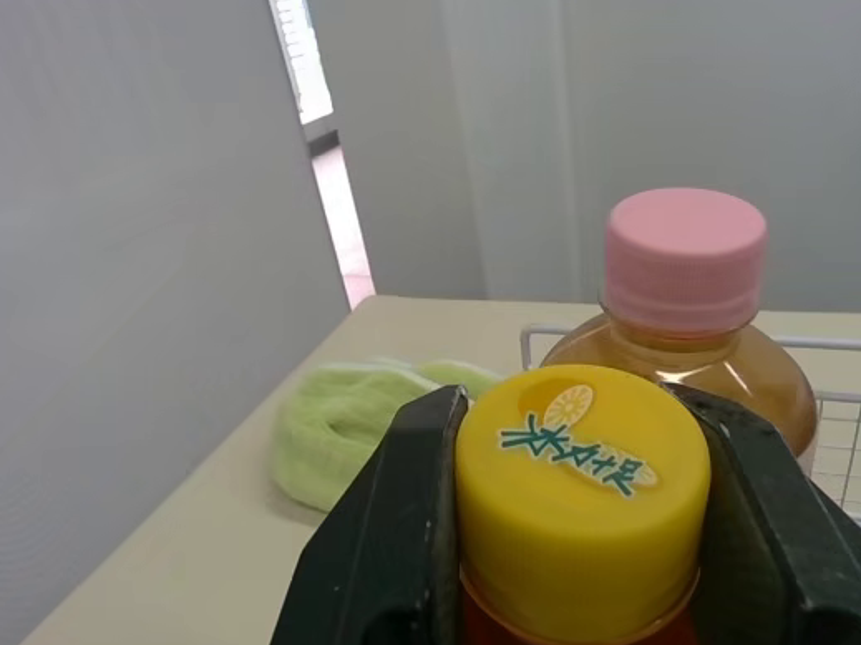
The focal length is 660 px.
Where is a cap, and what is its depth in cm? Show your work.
Position in the image: (583, 465)
Opposite edges: (583, 365), (583, 644)
Apparent span = 644 - 365 = 279 px
True span: about 3.4 cm
Depth = focal length * true span / apparent span = 660 * 3.4 / 279 = 8.0 cm
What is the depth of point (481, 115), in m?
0.816
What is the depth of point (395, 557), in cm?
6.0
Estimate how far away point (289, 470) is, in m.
0.486
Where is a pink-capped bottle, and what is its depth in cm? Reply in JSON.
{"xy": [682, 249], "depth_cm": 9.2}
